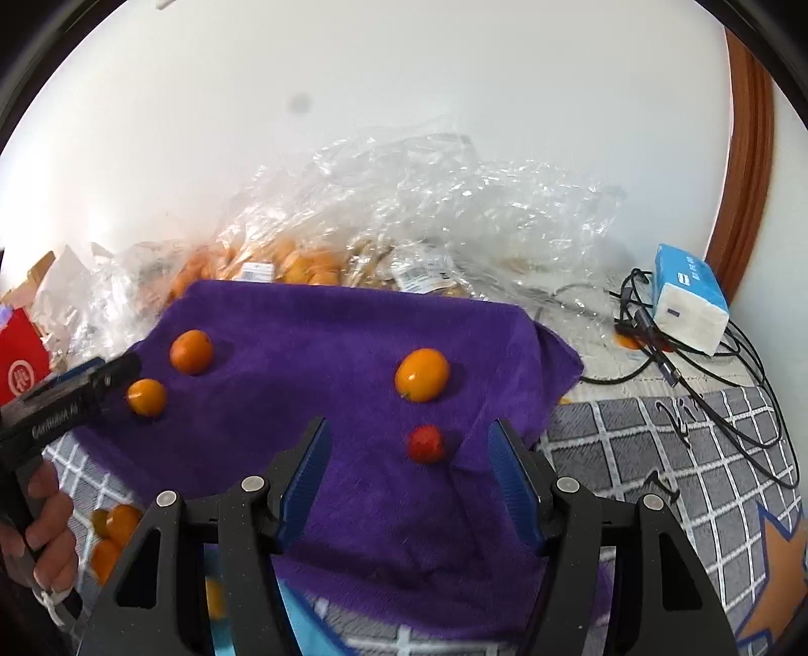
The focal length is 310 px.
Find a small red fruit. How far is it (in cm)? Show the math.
Pixel: (425, 444)
Opposite edges: (407, 447), (444, 442)
Apparent size = √((444 − 407)² + (447 − 442)²) = 37 px
Real size ≈ 2.0 cm
Depth = focal length × real size ÷ apparent size = 310 × 2.0 ÷ 37 = 16.8 cm
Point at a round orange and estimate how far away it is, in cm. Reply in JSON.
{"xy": [190, 351], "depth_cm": 21.5}
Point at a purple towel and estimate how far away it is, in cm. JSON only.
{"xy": [313, 353], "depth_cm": 24.2}
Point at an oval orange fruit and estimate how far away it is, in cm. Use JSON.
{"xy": [147, 396], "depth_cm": 18.0}
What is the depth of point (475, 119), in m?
0.271
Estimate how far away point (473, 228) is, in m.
0.281
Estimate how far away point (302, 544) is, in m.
0.134
